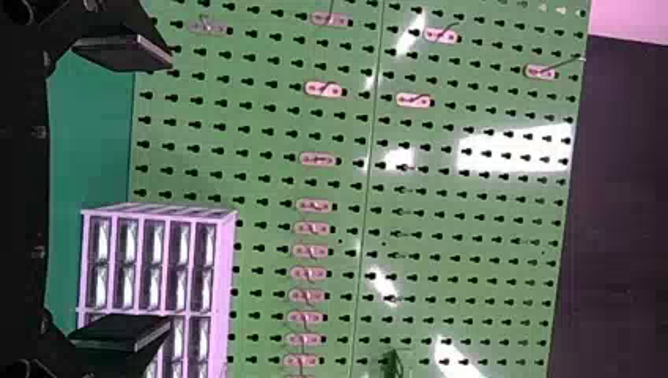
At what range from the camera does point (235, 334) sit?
733 millimetres

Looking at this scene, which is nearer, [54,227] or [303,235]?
[54,227]

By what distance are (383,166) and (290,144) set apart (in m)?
0.22

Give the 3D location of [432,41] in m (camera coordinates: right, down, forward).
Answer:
(0.220, -0.331, 0.749)

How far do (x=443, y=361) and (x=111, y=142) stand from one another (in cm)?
85.5

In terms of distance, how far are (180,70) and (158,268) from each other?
398 millimetres

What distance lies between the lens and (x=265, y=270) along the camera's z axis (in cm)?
73.2

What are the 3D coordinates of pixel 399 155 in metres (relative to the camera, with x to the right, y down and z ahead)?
(0.147, -0.080, 0.754)

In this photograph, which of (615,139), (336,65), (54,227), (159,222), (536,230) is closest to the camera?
(54,227)

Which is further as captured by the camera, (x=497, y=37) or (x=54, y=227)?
(x=497, y=37)

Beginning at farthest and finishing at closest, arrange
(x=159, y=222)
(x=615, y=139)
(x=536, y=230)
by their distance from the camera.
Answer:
(x=615, y=139) → (x=536, y=230) → (x=159, y=222)

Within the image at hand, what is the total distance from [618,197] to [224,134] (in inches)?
39.90

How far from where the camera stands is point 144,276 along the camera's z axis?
1.839 ft

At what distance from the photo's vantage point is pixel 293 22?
71.1 centimetres

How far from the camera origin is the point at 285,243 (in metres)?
0.73

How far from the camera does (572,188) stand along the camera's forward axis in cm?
87.9

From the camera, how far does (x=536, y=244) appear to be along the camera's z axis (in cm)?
82.2

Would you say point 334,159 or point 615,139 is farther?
point 615,139

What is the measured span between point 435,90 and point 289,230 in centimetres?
44.8

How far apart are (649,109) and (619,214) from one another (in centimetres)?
28.6

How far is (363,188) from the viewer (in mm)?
748

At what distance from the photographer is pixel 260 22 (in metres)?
0.70

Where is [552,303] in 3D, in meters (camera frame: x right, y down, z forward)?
(0.535, 0.273, 0.823)
